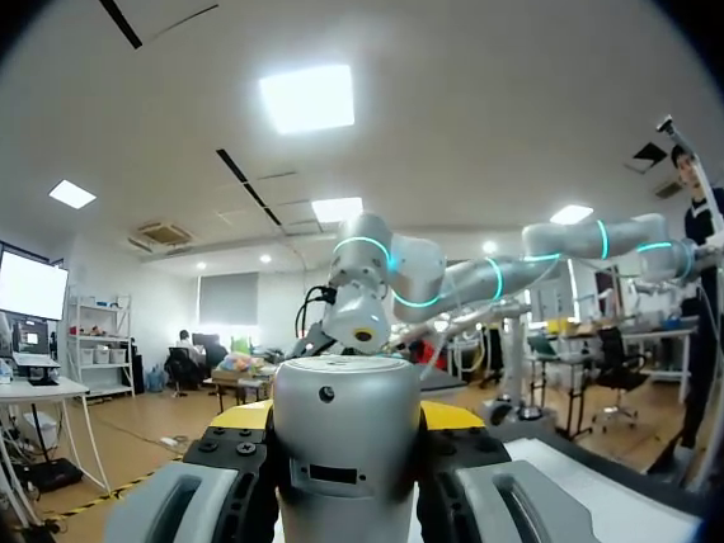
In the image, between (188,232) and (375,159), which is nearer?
(375,159)

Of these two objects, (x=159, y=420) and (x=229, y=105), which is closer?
(x=229, y=105)

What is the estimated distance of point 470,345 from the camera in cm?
421.3

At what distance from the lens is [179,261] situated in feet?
13.639

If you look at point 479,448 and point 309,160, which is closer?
point 479,448

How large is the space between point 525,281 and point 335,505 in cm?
65.0

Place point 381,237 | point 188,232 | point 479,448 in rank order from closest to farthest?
1. point 479,448
2. point 381,237
3. point 188,232

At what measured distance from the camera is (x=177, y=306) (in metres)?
4.658

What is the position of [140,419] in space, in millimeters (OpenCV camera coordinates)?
(-2668, 1738, 2026)

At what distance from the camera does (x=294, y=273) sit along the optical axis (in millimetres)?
4921

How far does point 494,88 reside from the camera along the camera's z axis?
1462 millimetres

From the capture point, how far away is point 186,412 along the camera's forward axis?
2672 mm

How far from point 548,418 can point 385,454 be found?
229.4 centimetres

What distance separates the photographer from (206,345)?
175.58 inches

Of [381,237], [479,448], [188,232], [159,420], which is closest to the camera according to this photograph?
[479,448]

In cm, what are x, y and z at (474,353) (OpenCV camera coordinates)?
(190.8, 135.3, 410.7)

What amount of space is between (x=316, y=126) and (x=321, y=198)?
130.6cm

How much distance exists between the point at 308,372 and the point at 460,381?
1693 mm

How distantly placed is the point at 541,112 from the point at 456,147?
0.919m

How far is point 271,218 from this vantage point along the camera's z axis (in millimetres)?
3430

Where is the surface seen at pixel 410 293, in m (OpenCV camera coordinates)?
(0.090, 0.041, 0.490)

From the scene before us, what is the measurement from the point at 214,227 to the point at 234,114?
225.2 cm

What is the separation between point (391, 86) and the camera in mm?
1548
